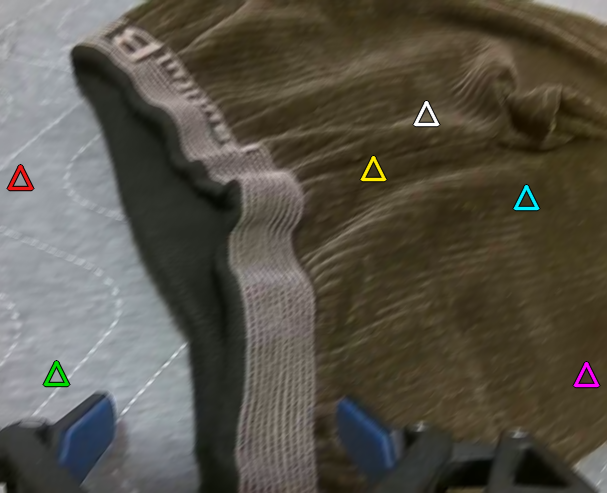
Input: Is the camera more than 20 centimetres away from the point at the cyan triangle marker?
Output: Yes
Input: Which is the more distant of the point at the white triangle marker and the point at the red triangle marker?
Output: point at the white triangle marker
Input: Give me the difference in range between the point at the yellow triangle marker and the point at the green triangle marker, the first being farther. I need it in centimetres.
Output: 8.2
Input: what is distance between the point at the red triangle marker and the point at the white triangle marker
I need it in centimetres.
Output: 24.7
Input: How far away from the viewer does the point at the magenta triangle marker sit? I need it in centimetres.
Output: 23.6
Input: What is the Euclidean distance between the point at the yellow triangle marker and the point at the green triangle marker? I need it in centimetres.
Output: 18.8
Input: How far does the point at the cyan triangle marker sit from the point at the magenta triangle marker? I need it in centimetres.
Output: 12.1
